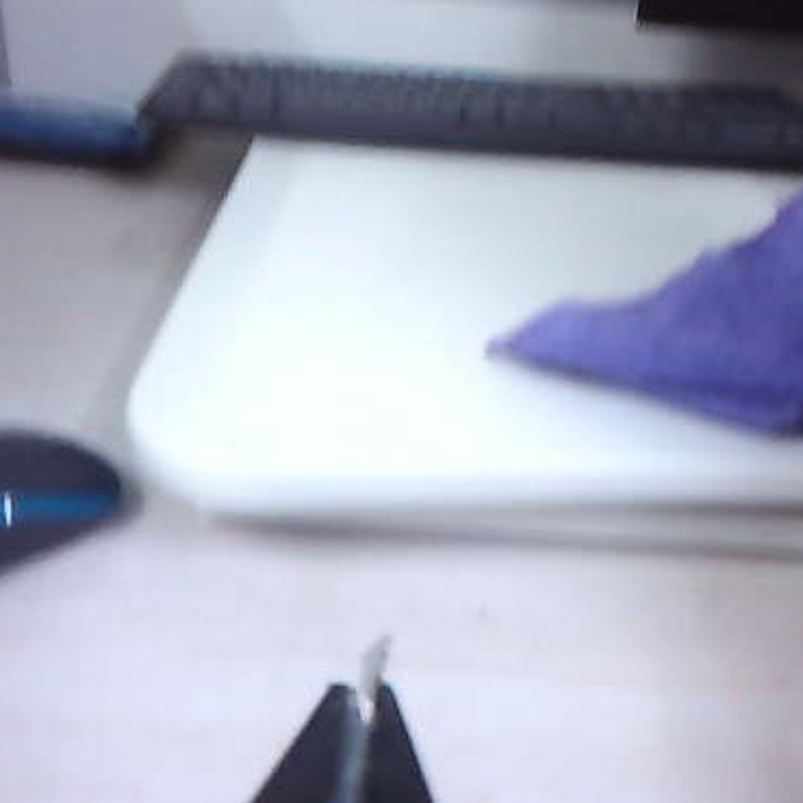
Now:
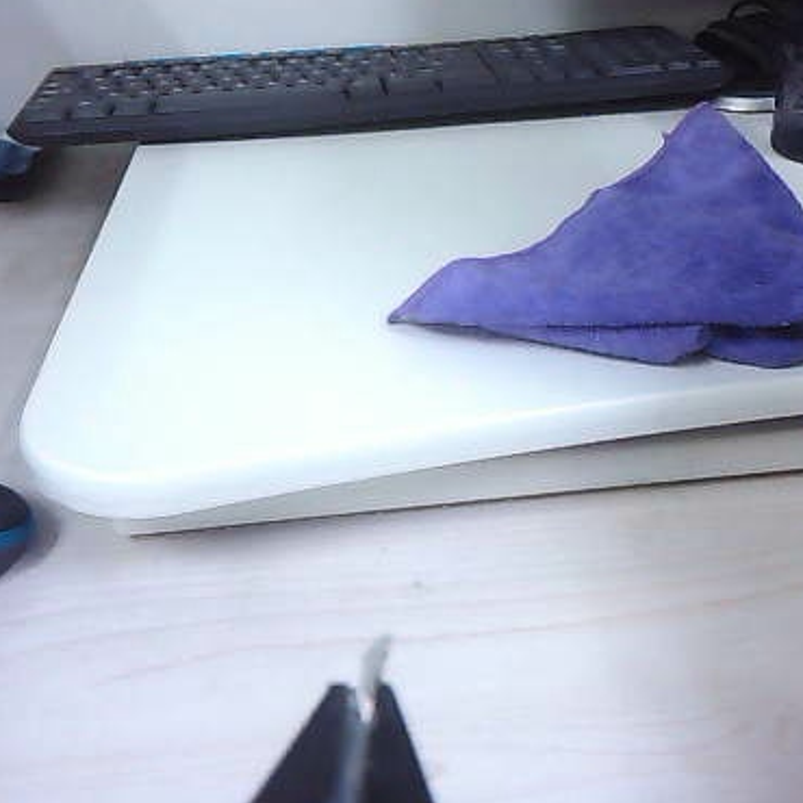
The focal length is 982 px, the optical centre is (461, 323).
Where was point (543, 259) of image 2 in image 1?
[649, 311]
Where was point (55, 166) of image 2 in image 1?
[168, 145]
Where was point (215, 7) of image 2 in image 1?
[345, 14]
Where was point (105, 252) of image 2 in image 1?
[217, 240]
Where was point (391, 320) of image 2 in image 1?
[491, 349]
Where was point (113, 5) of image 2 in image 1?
out of view
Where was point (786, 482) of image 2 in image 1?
out of view
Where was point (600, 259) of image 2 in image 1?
[706, 319]
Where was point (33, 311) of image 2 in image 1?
[136, 284]
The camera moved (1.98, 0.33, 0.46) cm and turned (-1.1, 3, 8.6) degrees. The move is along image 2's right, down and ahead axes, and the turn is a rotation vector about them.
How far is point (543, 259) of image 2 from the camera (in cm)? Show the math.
Same point in image 1: (649, 311)
Lens distortion: small
Corrected for the turn = (649, 311) rotated by (1.1, -3, -8.6) degrees = (591, 268)
Disparity in x = 591 - 543 = 48 px
Pixels from centre = 591 - 461 = 130 px
Depth = (focal length * move right - pixels from centre * move ahead) / disparity = (982 * 1.98 - 130 * 0.46) / 48 = (1944.36 - 59.8) / 48 = 1884.56 / 48 = 39.3 cm
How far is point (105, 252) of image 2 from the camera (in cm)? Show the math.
Same point in image 1: (217, 240)
Lens distortion: small
Corrected for the turn = (217, 240) rotated by (1.1, -3, -8.6) degrees = (150, 262)
Disparity in x = 150 - 105 = 45 px
Pixels from centre = 150 - 461 = -311 px
Depth = (focal length * move right - pixels from centre * move ahead) / disparity = (982 * 1.98 - (-311) * 0.46) / 45 = (1944.36 - (-143.06)) / 45 = 2087.42 / 45 = 46.4 cm
